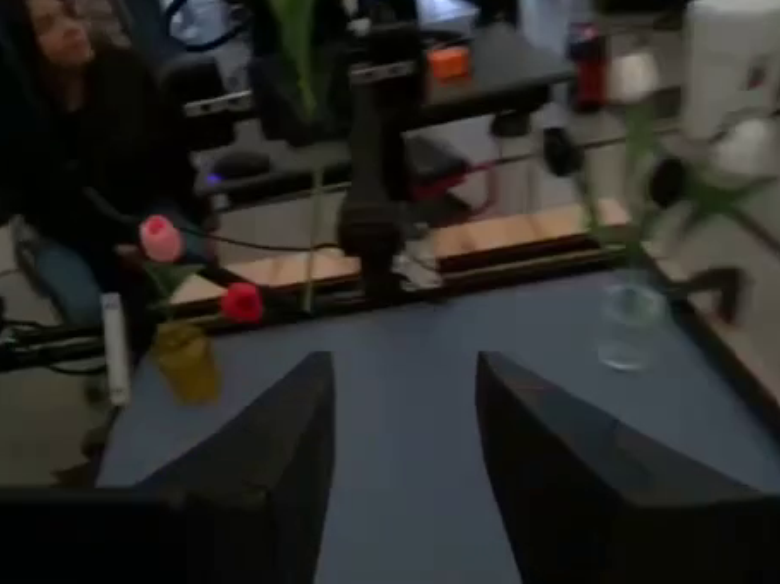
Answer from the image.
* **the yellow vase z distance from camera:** 27.1 inches
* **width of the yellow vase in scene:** 2.4 inches
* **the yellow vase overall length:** 4.4 inches
